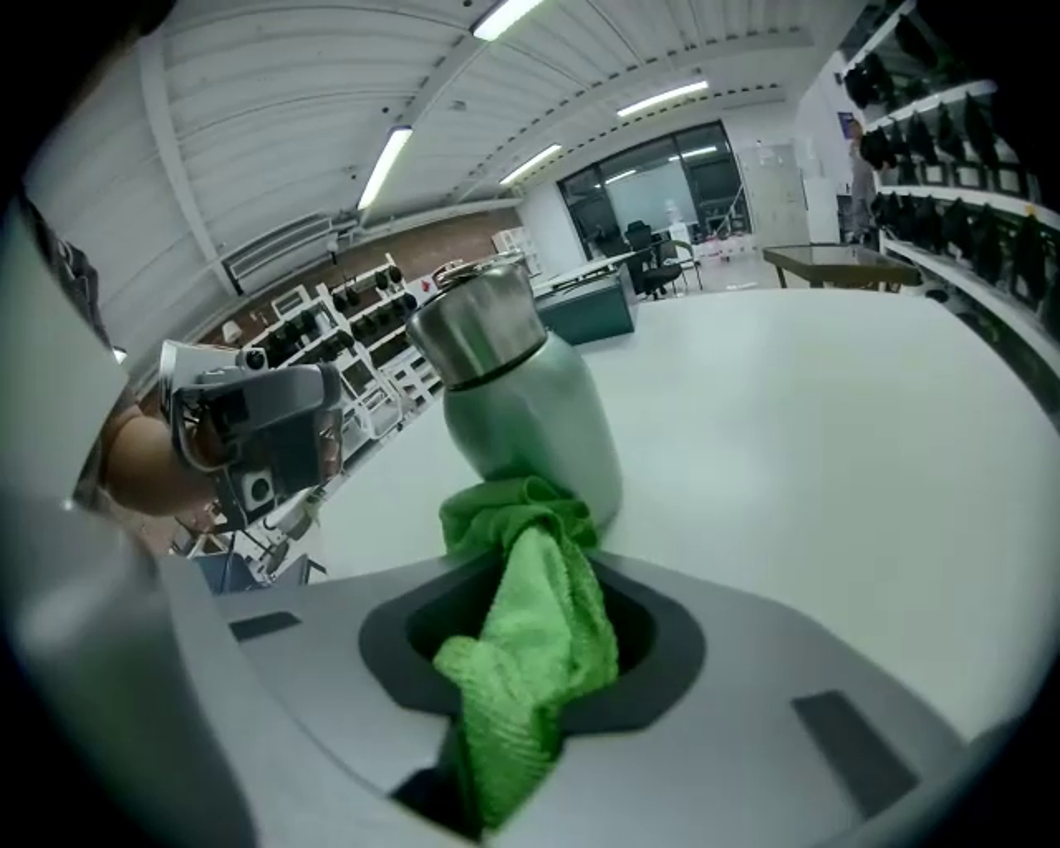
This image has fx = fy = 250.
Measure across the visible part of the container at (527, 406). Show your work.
Physical size ~ 6.5 cm
Edge pixels: (454, 443), (591, 375)
Size in pixels = sqrt((591 - 454)**2 + (443 - 375)**2) = 153 px
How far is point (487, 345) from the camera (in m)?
0.08
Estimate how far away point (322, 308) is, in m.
2.21
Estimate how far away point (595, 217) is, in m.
4.20
